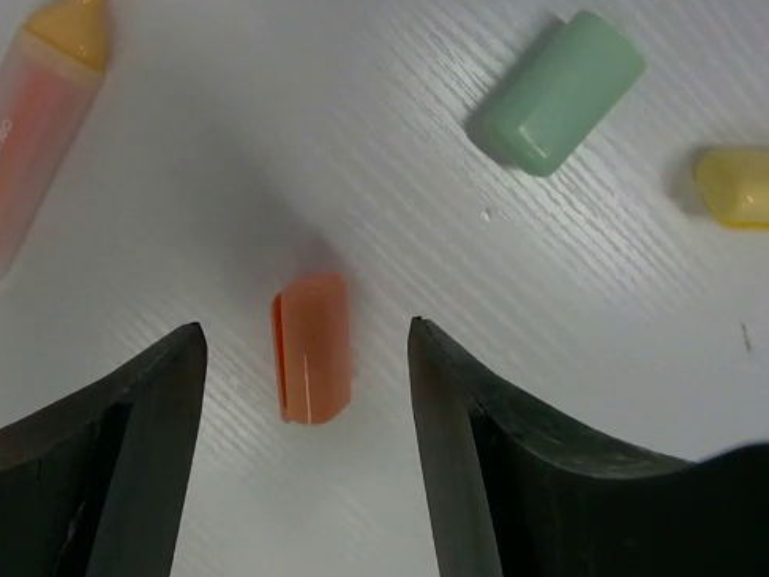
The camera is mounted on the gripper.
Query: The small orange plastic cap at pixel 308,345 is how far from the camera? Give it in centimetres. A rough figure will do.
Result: 17 centimeters, roughly.
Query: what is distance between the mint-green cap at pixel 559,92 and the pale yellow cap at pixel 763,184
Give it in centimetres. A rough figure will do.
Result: Looks like 6 centimeters.
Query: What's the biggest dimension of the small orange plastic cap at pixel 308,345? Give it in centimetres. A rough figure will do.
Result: Somewhere around 4 centimeters.
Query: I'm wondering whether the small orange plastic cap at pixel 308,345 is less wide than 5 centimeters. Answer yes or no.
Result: yes
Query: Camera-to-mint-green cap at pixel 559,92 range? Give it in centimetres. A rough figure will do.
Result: Its depth is about 16 centimeters.
